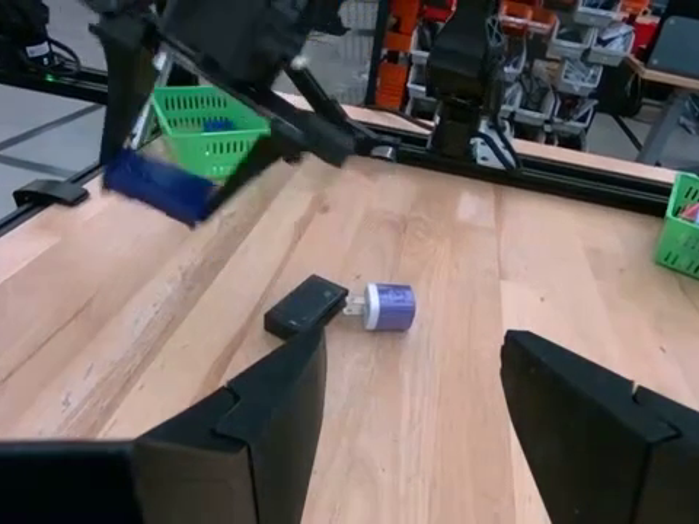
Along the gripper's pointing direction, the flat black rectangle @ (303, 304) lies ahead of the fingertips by 21.8cm.
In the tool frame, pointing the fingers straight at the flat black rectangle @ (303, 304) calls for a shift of 5.7cm to the left and 9.3cm down.
